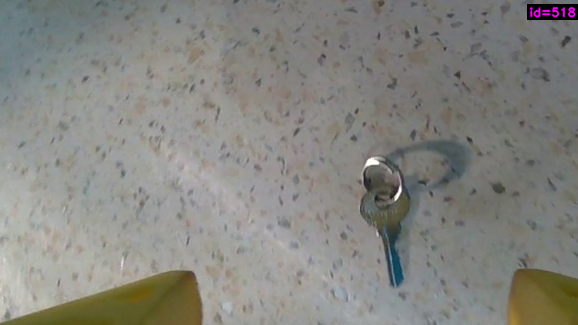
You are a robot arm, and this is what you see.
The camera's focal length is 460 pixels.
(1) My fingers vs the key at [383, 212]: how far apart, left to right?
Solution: right: 10 mm
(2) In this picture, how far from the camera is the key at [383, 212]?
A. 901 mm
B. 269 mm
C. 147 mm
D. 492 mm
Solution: C. 147 mm
